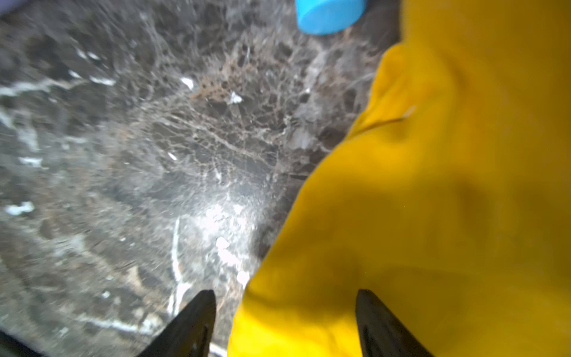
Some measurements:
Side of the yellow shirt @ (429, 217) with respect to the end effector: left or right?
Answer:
That's right.
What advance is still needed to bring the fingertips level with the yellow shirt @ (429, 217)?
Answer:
It's 1.1 cm.
